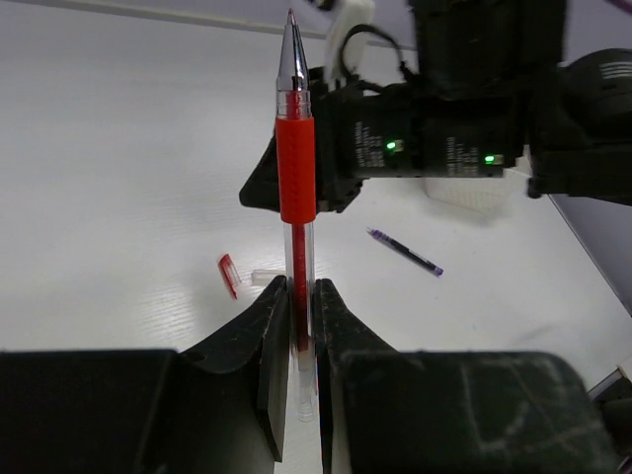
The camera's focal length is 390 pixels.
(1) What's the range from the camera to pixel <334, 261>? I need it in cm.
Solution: approx. 47.1 centimeters
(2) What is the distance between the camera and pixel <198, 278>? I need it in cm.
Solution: approx. 39.1 centimeters
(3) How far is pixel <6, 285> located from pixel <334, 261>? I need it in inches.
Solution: approx. 12.5 inches
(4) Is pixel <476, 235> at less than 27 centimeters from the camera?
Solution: no
